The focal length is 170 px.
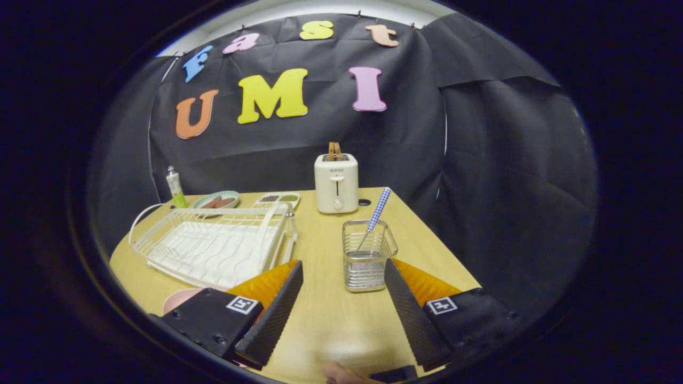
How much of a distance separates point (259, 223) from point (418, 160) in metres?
0.828

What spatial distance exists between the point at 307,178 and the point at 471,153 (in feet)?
2.632

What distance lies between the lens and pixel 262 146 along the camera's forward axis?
700 millimetres

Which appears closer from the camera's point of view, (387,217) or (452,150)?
(387,217)

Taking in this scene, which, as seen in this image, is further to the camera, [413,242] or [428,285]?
[413,242]

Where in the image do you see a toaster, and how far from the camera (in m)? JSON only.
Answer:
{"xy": [336, 184], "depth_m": 0.469}

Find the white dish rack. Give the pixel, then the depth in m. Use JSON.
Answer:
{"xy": [213, 242], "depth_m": 0.309}

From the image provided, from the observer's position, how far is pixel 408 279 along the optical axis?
0.342ft

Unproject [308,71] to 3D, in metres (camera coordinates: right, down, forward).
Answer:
(-0.185, -0.703, 0.604)

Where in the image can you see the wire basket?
(368, 256)

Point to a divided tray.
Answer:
(277, 199)

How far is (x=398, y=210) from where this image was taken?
0.511 metres

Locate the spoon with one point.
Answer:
[376, 216]

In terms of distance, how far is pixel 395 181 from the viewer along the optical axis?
88.9cm

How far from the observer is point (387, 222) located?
44.5 centimetres

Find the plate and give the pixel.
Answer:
[179, 300]

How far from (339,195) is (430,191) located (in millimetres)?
684

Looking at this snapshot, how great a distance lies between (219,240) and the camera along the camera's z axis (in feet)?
1.060

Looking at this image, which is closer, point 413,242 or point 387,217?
point 413,242

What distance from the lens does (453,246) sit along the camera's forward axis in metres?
0.771

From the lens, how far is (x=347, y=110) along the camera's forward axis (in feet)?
2.344

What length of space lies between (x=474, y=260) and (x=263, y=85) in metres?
1.410

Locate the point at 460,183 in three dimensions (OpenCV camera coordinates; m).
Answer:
(0.577, -0.075, 0.733)
